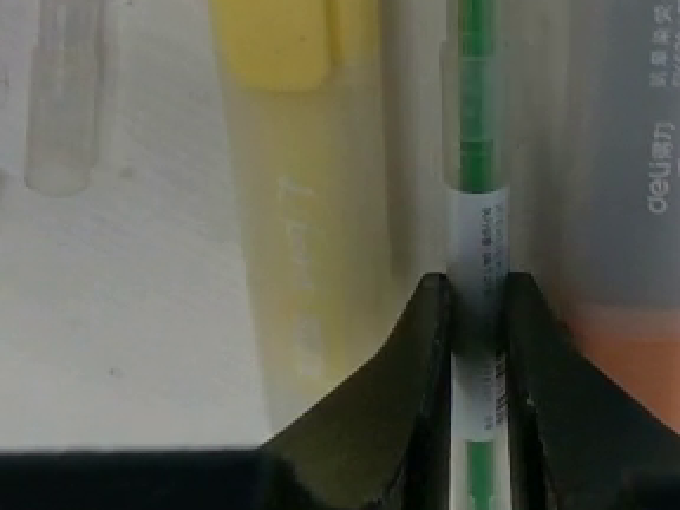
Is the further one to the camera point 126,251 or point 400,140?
point 126,251

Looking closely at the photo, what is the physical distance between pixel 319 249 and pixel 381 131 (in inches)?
0.83

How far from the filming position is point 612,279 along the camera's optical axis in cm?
13.4

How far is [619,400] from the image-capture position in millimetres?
91

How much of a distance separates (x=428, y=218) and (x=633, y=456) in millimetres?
77

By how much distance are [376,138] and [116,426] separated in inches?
3.58

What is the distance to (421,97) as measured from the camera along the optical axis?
14.0cm

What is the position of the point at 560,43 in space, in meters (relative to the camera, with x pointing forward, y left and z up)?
(0.129, -0.032, 0.030)

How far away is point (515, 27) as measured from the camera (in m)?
0.13

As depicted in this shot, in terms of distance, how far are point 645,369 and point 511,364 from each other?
37 millimetres

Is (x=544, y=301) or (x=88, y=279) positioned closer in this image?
(x=544, y=301)

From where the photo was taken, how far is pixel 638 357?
13.9 cm

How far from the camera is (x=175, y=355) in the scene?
181 mm

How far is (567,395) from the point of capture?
0.09 meters

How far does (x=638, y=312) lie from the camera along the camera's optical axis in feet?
0.44

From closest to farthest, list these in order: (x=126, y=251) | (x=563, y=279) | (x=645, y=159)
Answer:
1. (x=645, y=159)
2. (x=563, y=279)
3. (x=126, y=251)

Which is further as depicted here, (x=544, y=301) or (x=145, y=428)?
(x=145, y=428)

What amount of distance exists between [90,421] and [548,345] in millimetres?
116

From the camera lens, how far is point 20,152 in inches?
6.43

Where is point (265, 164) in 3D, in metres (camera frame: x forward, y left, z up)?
(0.142, 0.011, 0.014)

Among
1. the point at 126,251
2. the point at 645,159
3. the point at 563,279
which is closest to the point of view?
the point at 645,159

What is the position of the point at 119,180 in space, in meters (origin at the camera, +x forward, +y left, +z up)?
(0.162, 0.036, 0.013)

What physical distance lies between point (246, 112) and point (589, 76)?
50mm
